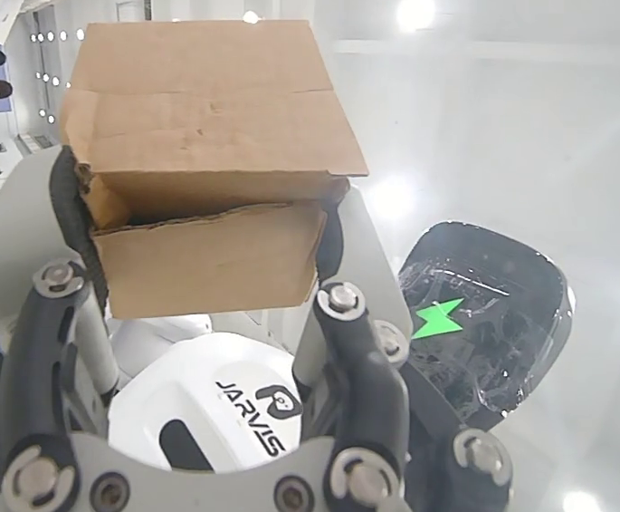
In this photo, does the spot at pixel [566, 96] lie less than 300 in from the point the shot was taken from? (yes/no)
Yes.
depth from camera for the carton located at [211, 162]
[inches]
~4.1 in.
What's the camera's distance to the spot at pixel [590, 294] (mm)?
~6184 mm.
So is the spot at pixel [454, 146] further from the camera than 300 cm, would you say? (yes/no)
Yes.
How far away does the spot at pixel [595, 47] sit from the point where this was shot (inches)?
~199.0 in.
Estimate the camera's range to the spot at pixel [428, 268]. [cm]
~50.1 cm.
